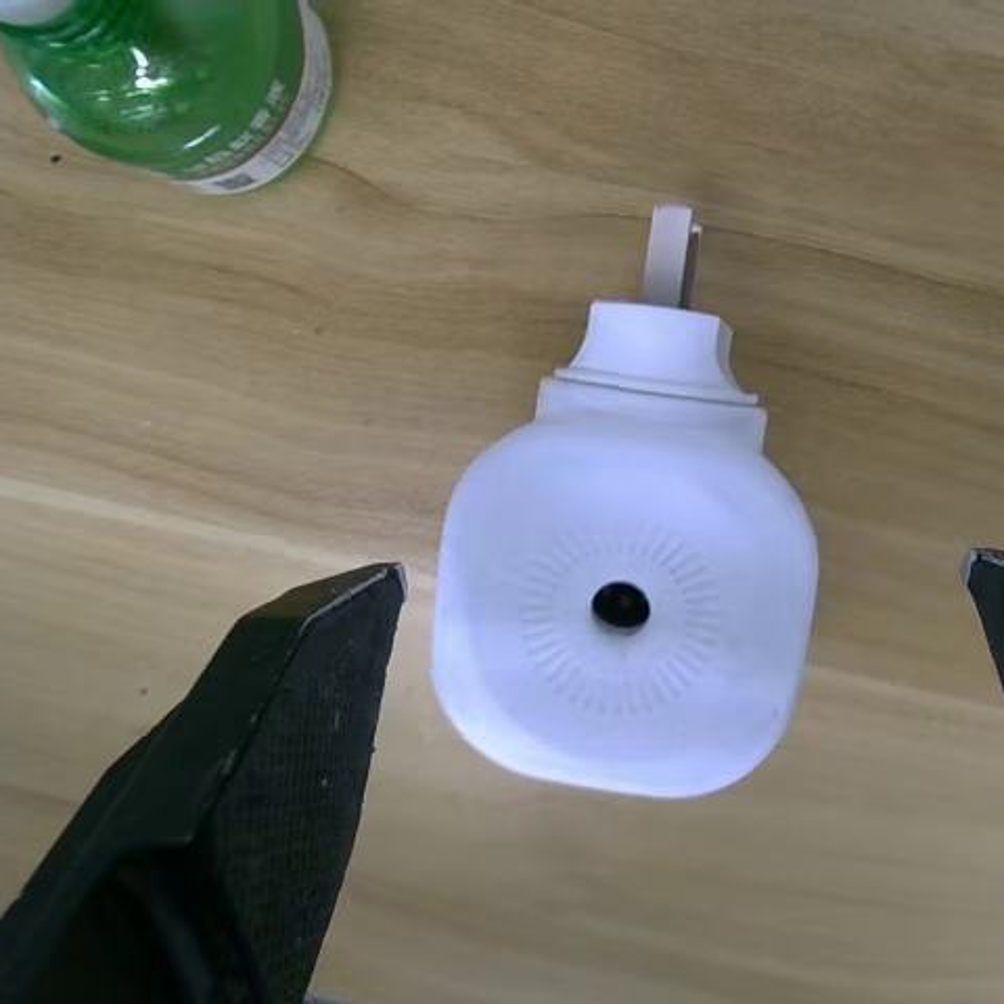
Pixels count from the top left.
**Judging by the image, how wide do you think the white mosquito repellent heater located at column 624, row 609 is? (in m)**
0.045

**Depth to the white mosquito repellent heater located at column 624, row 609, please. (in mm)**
107

